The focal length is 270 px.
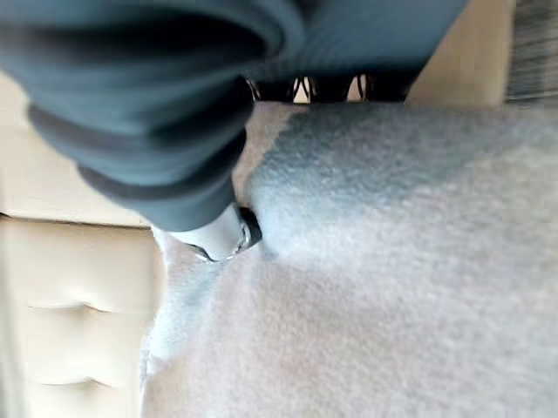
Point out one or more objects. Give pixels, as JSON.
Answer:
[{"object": "fabric", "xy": [392, 278]}]

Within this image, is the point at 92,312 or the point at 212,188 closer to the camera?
the point at 212,188

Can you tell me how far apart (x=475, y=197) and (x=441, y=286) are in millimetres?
24

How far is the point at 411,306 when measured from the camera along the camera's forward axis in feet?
0.246

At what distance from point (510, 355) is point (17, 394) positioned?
1.167 m

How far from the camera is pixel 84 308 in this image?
28.43 inches

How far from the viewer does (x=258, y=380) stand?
9.7 centimetres

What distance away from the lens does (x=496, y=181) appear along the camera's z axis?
67 millimetres

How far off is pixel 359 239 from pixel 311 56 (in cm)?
5.0

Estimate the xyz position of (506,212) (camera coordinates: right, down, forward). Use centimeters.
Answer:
(5.7, -0.2, 6.6)

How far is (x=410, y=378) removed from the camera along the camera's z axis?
7.3 cm

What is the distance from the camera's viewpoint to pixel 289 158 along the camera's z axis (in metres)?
0.096

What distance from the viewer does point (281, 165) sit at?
9.7 centimetres

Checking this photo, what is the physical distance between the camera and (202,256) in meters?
0.098

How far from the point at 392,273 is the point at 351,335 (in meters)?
0.023

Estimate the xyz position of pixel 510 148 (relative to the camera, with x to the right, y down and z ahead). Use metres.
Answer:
(0.059, -0.018, 0.066)

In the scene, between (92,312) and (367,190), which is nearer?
(367,190)

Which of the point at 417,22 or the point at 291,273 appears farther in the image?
the point at 291,273
